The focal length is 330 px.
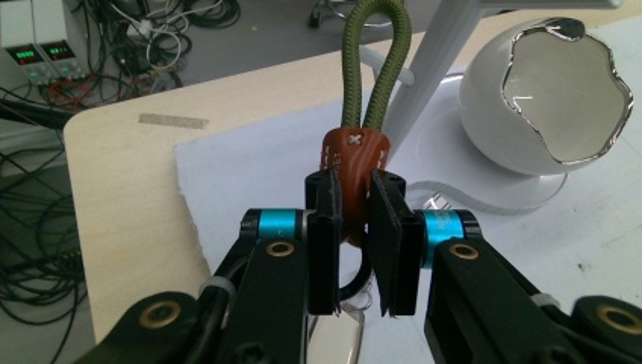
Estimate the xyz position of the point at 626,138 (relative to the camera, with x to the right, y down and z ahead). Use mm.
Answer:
(352, -50, 377)

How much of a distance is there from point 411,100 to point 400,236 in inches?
5.74

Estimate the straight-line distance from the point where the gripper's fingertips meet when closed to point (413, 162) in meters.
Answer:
0.211

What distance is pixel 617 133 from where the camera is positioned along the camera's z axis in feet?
0.905

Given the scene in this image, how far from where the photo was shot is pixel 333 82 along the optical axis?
1.258 feet

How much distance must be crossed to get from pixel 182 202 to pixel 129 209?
44 mm

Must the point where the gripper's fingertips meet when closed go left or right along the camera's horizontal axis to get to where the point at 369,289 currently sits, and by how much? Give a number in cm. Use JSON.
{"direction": "right", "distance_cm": 2.9}

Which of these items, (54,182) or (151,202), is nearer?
(151,202)

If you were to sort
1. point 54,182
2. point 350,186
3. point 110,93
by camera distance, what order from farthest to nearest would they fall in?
point 110,93
point 54,182
point 350,186

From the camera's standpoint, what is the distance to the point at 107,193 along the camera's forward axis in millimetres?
291

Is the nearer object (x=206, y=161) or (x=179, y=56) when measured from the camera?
(x=206, y=161)

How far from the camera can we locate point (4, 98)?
3.394 ft

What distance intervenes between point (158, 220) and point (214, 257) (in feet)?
0.222

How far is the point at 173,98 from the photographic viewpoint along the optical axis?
0.348 metres

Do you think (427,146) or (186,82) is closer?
(427,146)

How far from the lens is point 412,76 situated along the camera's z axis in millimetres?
182

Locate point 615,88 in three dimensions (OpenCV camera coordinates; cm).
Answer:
(25.6, -8.1, 28.4)

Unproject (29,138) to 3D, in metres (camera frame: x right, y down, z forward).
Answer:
(-0.887, -0.132, 0.991)

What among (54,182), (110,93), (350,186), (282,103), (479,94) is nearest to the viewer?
(350,186)

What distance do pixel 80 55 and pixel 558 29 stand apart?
1284 millimetres

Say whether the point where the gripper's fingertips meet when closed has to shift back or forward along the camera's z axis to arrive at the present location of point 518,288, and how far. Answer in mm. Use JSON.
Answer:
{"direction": "back", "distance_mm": 55}

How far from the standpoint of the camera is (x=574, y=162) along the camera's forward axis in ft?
0.851

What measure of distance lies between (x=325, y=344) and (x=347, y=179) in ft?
0.588

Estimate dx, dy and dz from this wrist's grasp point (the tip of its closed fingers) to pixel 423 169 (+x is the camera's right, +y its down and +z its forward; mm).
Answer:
(85, -20, 192)

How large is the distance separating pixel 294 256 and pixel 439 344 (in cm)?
3.7

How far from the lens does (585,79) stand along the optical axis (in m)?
0.297

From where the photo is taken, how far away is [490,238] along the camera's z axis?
296 millimetres
